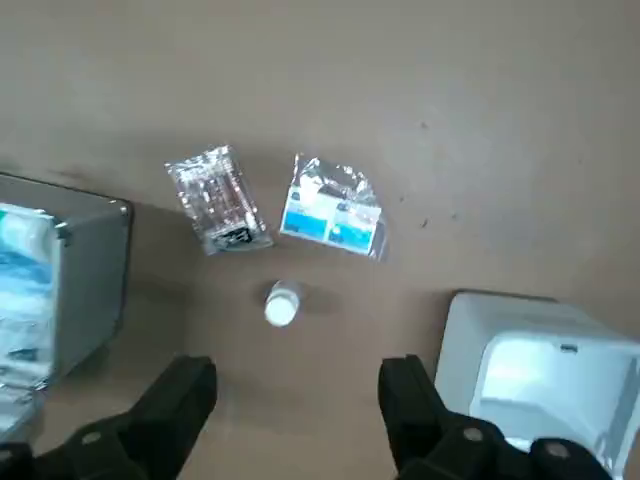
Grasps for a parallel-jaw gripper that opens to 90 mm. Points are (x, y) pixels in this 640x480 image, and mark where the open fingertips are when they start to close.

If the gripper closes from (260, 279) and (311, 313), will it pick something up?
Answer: Yes

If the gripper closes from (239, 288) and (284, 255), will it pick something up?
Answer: No

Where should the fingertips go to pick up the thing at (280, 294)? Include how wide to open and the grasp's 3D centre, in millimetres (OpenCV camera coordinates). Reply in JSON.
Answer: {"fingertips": [[260, 293], [307, 308]], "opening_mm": 52, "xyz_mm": [-42, 60, 410]}

